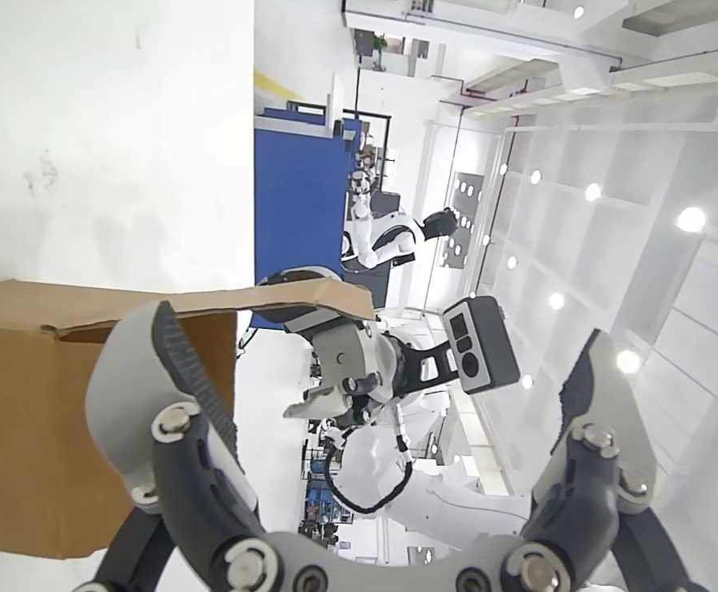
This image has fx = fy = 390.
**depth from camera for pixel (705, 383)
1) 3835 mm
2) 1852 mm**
1

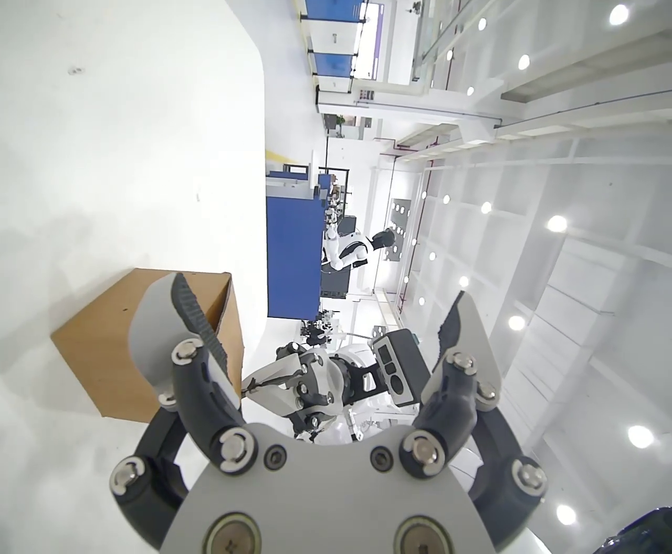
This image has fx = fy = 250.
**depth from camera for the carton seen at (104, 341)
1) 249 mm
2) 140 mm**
2

